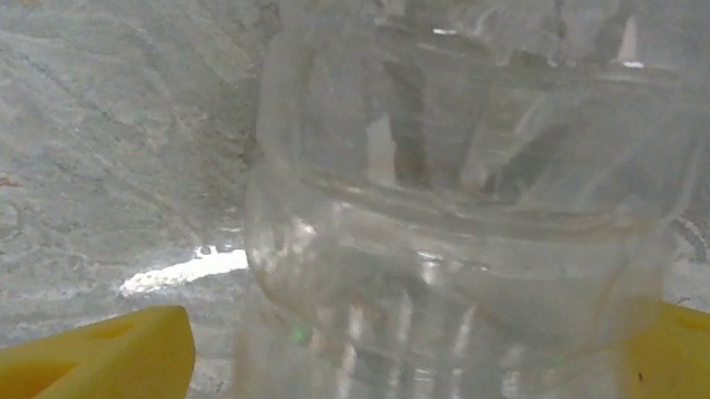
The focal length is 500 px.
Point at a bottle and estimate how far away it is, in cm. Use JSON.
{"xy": [485, 116], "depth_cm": 10.5}
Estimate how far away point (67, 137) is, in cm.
11.1
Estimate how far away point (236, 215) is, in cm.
11.7
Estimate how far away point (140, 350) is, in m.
0.077
